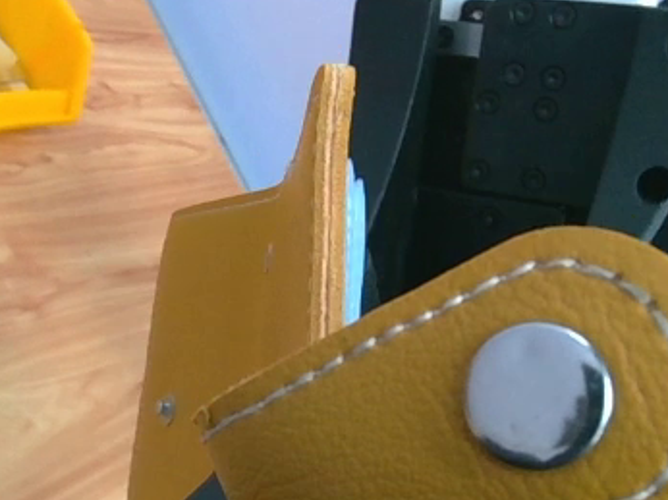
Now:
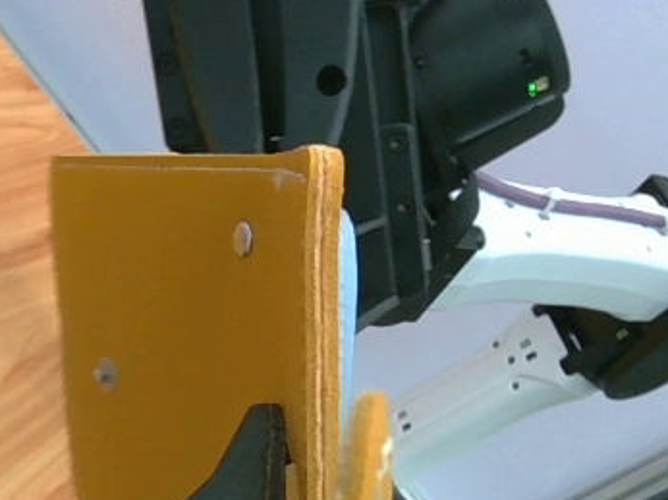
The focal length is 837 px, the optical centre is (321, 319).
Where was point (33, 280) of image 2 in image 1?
hidden
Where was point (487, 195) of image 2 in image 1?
out of view
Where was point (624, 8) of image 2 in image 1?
out of view
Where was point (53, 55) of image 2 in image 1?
[215, 77]
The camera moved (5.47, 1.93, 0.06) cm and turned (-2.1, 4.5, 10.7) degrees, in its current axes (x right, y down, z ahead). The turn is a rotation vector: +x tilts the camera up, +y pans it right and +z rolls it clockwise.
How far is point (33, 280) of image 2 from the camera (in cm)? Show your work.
Same point in image 1: hidden, so can't triangulate
Estimated depth ≈ 72.1 cm
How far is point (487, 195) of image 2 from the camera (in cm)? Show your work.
Same point in image 1: out of view, so can't triangulate
Estimated depth ≈ 41.2 cm
